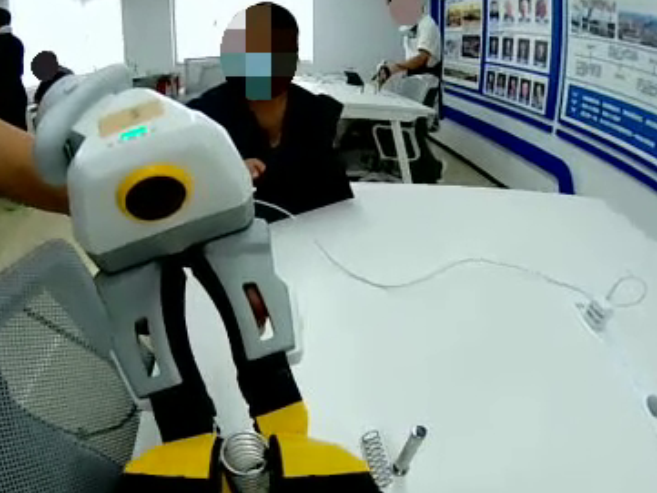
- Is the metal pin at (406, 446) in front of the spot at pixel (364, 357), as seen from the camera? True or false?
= true
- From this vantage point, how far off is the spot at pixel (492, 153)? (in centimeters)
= 347.4
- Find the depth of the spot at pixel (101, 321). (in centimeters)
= 30.8
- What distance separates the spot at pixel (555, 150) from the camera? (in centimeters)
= 256.0
